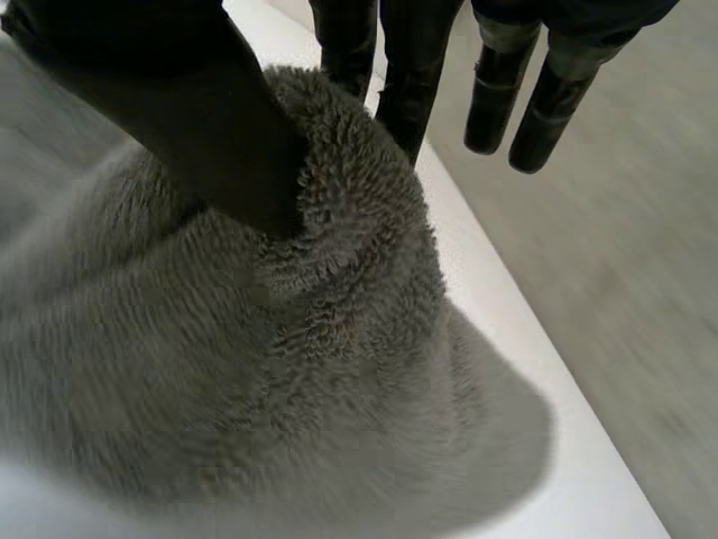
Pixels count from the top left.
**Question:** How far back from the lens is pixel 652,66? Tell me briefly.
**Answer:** The estimated depth of pixel 652,66 from the camera is 59.1 cm.

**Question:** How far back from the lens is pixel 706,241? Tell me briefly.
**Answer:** The estimated depth of pixel 706,241 from the camera is 51.9 cm.

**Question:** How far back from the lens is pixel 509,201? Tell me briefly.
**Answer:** The estimated depth of pixel 509,201 from the camera is 71.0 cm.

